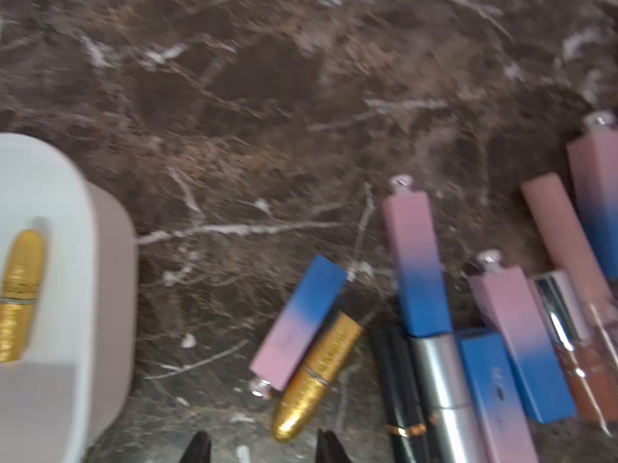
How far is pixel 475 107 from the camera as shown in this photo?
0.217m

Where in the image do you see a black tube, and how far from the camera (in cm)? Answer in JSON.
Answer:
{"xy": [406, 417], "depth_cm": 18.1}

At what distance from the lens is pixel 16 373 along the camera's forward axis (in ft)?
0.623

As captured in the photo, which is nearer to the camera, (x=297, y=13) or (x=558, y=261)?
(x=558, y=261)

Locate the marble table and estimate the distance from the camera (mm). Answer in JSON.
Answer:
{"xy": [253, 83], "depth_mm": 215}

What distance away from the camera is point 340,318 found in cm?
18.7

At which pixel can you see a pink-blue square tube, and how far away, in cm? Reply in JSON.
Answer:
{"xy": [295, 324], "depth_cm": 18.3}

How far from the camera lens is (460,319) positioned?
0.673ft

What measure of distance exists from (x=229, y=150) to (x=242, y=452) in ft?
0.555

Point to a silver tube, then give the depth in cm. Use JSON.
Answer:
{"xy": [446, 407], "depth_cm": 18.0}

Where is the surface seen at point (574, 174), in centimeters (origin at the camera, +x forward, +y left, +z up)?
(21.0, -14.4, 2.9)

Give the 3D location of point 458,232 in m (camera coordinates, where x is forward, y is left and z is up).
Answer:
(0.209, -0.084, 0.000)

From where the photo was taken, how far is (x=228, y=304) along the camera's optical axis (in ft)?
0.660

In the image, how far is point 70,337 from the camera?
19.4 centimetres

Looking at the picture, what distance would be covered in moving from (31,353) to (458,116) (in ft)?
0.976

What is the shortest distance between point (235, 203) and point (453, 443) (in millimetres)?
165

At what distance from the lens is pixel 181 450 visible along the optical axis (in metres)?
0.192

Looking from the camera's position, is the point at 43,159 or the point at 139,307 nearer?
the point at 43,159

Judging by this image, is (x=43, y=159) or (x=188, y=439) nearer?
(x=43, y=159)

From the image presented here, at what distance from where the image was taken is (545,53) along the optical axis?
0.727 ft

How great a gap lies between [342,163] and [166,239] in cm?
11.8
